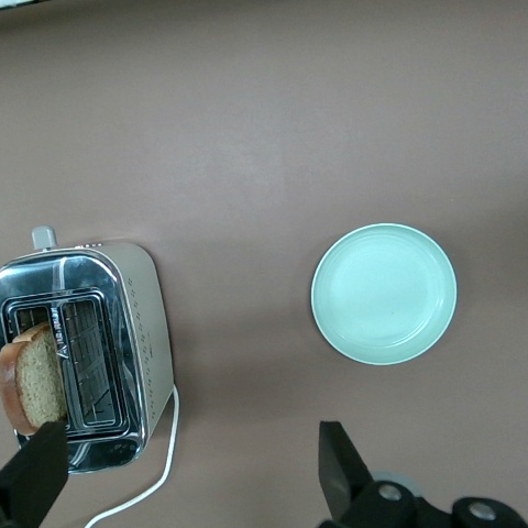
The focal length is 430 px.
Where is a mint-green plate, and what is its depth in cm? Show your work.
Pixel: (384, 285)
Edges: (311, 294), (455, 294)
Size in pixels = 455 - 311 = 144 px
True size: about 19.8 cm
Depth = focal length * true size / size in pixels = 430 * 19.8 / 144 = 59.1 cm
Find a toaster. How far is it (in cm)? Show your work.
Pixel: (95, 292)
Edges: (65, 248), (107, 468)
Size in pixels = sqrt((107 - 65)^2 + (468 - 248)^2) = 224 px
True size: about 24.4 cm
Depth = focal length * true size / size in pixels = 430 * 24.4 / 224 = 46.8 cm
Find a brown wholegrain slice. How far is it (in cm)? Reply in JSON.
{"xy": [32, 389], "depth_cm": 43.4}
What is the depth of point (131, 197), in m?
0.616
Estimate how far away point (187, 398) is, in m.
0.644
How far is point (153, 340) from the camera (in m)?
0.535
